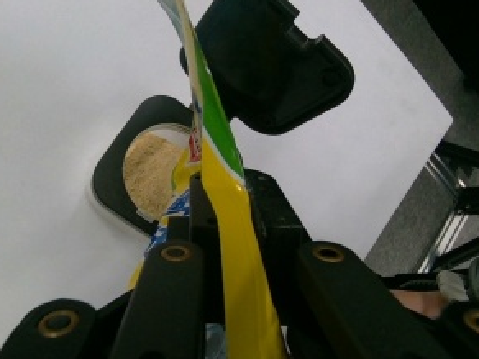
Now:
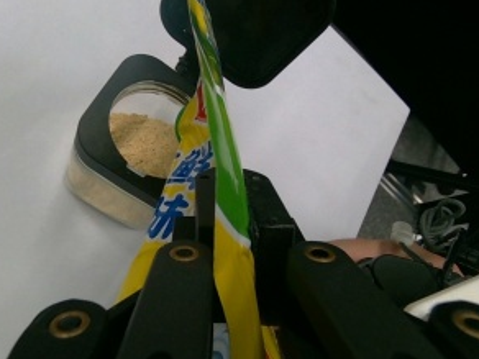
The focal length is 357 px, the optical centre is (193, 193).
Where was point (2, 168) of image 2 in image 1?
[29, 181]
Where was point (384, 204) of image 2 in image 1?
[422, 185]
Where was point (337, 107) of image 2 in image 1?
[370, 117]
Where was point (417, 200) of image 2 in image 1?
[460, 184]
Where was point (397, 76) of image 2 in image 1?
[463, 46]
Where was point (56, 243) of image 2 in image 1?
[76, 252]
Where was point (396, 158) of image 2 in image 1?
[446, 137]
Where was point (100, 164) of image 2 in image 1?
[112, 210]
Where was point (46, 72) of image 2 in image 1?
[73, 85]
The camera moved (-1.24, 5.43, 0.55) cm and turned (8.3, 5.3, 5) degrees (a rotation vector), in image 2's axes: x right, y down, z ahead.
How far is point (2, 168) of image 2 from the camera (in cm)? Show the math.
Same point in image 1: (29, 181)
Lens distortion: small
With the camera's turn undone = (29, 181) rotated by (-8.3, -5.3, -5) degrees = (-13, 250)
Disparity in y = 250 − 168 = 82 px
Pixels from centre = 250 − 193 = 57 px
Depth = (focal length × move down − pixels from centre × move ahead) / disparity = (357 × 5.43 − 57 × 0.55) / 82 = (1938.51 − 31.35) / 82 = 1907.16 / 82 = 23.3 cm
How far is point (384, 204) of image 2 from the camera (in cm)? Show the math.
Same point in image 1: (422, 185)
Lens distortion: small
With the camera's turn undone = (422, 185) rotated by (-8.3, -5.3, -5) degrees = (379, 218)
Disparity in y = 218 − 204 = 14 px
Pixels from centre = 218 − 193 = 25 px
Depth = (focal length × move down − pixels from centre × move ahead) / disparity = (357 × 5.43 − 25 × 0.55) / 14 = (1938.51 − 13.75) / 14 = 1924.76 / 14 = 137.5 cm
